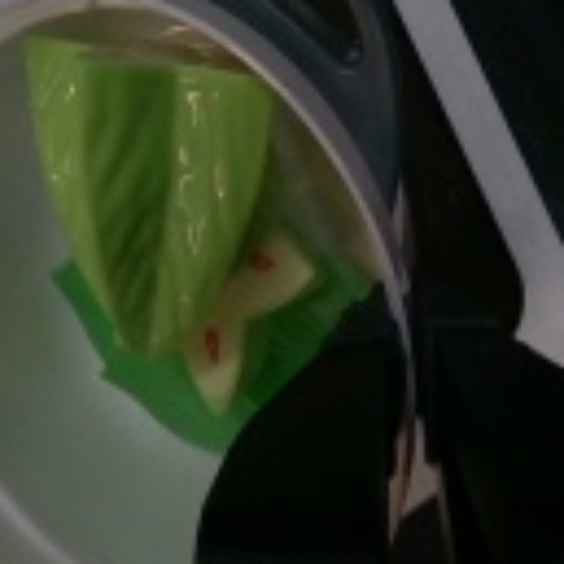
Query: In this photo, does the spot at 500,15 lie less than 40 cm from the point the shot was taken from? Return a boolean.
Result: True
Query: depth from camera for the spot at 509,94
Reply in plain English.
Result: Close to 25.1 cm.
Query: Tell me how far into the scene the spot at 435,85 sits, measured from the camera. Reply in plain English.
Result: About 24.6 cm from the camera.
Query: Could you check if the spot at 452,264 is closer to the camera than 40 cm? Return a boolean.
Result: True
Query: What depth would a depth sensor at the camera report for the spot at 513,181? Reply in plain English.
Result: It's roughly 24.2 cm from the lens.
Query: What is the distance between the spot at 509,94 and the spot at 452,264, measured point to point? Reply in plain English.
Result: It comes to 5.4 cm.
Query: How far away from the viewer does the spot at 443,159 sit? Reply in plain English.
Result: That's 24.9 cm.
